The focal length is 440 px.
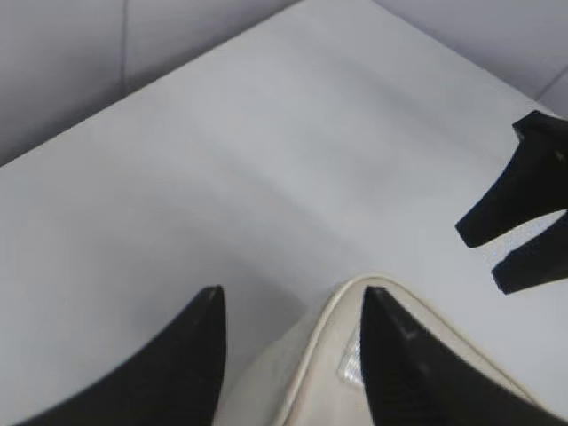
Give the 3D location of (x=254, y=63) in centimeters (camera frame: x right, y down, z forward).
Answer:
(-3.7, -17.0, 55.1)

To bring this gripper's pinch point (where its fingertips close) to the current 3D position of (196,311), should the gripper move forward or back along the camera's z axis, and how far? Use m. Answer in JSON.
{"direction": "back", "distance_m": 0.021}

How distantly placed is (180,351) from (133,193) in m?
0.322

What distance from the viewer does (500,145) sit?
23.77 inches

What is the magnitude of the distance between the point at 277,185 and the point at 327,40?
0.302m

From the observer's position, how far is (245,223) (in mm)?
400

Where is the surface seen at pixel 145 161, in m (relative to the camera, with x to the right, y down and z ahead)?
(-0.129, -0.035, 0.409)

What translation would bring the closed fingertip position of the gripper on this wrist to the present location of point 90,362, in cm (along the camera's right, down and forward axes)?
(-13.3, 7.5, 17.5)

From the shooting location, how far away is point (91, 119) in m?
0.419

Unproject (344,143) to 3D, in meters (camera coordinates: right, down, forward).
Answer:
(0.071, -0.065, 0.510)

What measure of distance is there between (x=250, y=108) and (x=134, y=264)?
9.10 inches

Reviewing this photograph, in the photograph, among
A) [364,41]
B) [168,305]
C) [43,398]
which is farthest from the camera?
[364,41]

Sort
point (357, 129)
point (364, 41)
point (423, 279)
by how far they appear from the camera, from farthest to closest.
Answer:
point (364, 41) → point (357, 129) → point (423, 279)

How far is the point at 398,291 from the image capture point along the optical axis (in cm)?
24.3

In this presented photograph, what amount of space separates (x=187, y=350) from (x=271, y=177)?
1.192 ft

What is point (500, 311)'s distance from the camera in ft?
1.403

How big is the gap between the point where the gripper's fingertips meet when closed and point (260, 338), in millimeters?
232

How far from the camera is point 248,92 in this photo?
51.4cm

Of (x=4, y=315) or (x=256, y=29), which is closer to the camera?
(x=4, y=315)

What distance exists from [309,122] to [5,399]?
38.2 centimetres

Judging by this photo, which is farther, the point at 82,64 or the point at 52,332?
the point at 82,64

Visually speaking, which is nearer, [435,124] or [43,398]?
[43,398]

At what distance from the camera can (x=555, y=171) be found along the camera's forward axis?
0.234 metres

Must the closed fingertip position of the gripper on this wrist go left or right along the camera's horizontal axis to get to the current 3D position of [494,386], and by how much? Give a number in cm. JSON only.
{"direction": "right", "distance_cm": 3.3}

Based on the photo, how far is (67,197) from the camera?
0.363 m

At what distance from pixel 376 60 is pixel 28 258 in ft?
1.695

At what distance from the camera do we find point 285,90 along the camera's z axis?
21.17 inches
